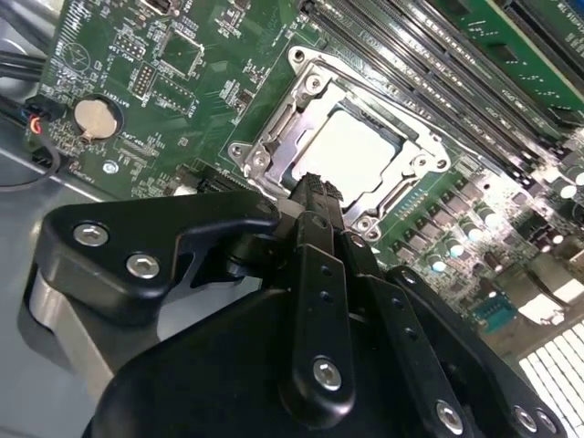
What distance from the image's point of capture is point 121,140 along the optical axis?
187 millimetres

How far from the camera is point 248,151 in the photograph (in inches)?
7.45

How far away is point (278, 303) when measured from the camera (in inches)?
3.27

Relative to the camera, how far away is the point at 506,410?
77 mm

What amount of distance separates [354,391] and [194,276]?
54 mm

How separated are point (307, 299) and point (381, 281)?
31 millimetres

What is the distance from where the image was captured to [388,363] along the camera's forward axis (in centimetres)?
7.7

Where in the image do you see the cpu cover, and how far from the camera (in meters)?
(286, 127), 0.177 meters

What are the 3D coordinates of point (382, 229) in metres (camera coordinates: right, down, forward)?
(0.055, 0.007, 0.216)

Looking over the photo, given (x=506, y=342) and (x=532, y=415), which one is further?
(x=506, y=342)

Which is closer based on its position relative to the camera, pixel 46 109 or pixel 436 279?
pixel 46 109

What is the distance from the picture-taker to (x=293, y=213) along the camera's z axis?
128mm

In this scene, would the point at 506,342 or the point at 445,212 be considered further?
the point at 506,342

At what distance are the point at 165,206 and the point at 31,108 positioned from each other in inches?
4.84

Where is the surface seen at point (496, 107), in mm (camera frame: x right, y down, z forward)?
(101, -54, 175)

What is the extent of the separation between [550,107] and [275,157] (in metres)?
0.133

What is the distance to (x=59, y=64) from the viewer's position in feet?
0.550

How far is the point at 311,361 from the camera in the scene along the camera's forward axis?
6.4 cm
